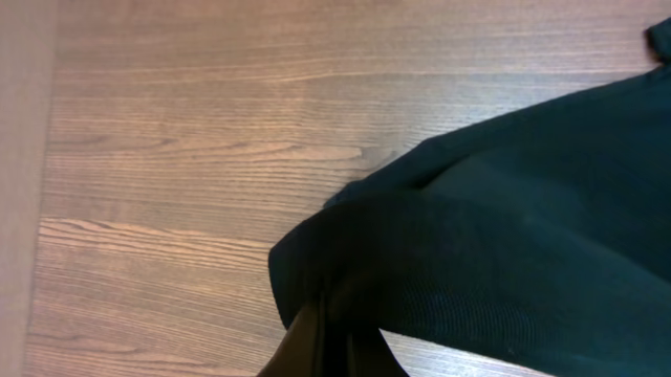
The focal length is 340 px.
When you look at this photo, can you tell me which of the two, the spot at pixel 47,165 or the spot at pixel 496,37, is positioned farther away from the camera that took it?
The spot at pixel 47,165
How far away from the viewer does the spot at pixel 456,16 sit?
0.385 m
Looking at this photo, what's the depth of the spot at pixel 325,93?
0.414 m
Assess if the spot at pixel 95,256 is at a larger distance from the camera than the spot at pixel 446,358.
Yes
